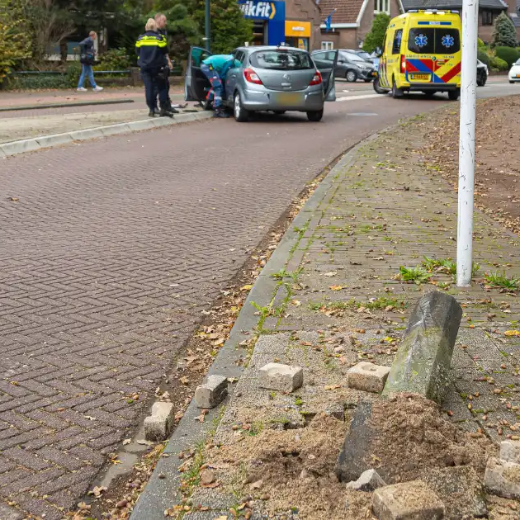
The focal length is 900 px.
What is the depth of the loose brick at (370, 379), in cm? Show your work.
Edge pixels: (346, 371), (385, 381)
True size ≈ 18.5 cm
Size in pixels = √((385 − 346)² + (381 − 371)²) = 40 px
Depth = focal length × true size ÷ size in pixels = 900 × 18.5 ÷ 40 = 416.2 cm
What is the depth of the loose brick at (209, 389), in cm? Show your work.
Edge pixels: (194, 392), (226, 391)
True size ≈ 14.7 cm
Size in pixels = √((226 − 194)² + (392 − 391)²) = 32 px
Depth = focal length × true size ÷ size in pixels = 900 × 14.7 ÷ 32 = 413.4 cm
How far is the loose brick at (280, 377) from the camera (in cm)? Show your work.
Edge pixels: (258, 373), (303, 381)
True size ≈ 21.3 cm
Size in pixels = √((303 − 258)² + (381 − 373)²) = 46 px
Depth = focal length × true size ÷ size in pixels = 900 × 21.3 ÷ 46 = 416.7 cm
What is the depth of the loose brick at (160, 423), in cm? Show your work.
Edge pixels: (158, 401), (158, 441)
True size ≈ 17.2 cm
Size in pixels = 441 − 401 = 40 px
Depth = focal length × true size ÷ size in pixels = 900 × 17.2 ÷ 40 = 387.0 cm
